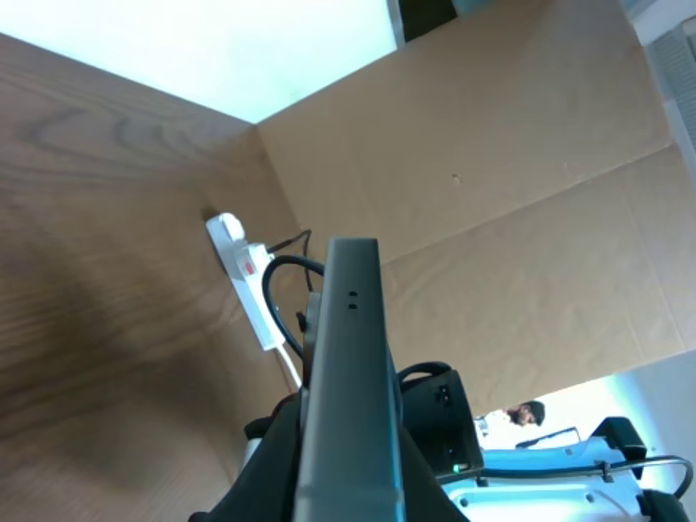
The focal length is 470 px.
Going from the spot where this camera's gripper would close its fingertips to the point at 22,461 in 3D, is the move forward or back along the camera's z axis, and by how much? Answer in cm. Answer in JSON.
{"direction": "forward", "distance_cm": 20.2}

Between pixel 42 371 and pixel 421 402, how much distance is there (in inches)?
10.77

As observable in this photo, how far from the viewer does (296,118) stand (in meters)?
1.066

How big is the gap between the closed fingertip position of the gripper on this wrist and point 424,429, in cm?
17.9

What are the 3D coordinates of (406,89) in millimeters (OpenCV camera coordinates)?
(124, -364, 999)

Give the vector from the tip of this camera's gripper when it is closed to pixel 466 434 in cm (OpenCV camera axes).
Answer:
(6.7, 6.0, 16.1)

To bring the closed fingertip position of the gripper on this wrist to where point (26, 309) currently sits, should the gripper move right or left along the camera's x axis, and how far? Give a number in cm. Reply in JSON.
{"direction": "left", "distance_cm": 23.7}

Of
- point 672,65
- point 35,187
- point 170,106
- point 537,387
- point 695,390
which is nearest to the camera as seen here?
point 35,187

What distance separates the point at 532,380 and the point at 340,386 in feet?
3.460

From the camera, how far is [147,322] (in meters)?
0.467

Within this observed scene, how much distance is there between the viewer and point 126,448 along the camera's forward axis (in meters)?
0.380

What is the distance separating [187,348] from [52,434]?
19.2 centimetres

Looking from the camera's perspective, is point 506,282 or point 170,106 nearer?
point 170,106

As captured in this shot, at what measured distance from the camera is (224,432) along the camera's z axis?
1.687ft

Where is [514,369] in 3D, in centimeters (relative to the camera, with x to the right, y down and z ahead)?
(36.2, 23.6, 103.4)

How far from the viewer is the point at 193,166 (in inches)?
27.78

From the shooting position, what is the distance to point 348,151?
1049 millimetres

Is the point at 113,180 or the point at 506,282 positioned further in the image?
the point at 506,282

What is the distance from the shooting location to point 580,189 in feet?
3.120

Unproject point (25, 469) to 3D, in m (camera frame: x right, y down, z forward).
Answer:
(-0.209, 0.135, 0.298)

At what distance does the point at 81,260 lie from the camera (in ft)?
1.367

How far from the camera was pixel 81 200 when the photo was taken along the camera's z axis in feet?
1.467

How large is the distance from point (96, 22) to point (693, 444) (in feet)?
12.989

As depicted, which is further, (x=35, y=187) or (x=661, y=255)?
(x=661, y=255)

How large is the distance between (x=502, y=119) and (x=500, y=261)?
293 millimetres

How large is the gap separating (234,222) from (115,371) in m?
0.323

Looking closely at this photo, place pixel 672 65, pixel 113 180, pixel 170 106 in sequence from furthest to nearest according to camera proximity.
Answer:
pixel 672 65 > pixel 170 106 > pixel 113 180
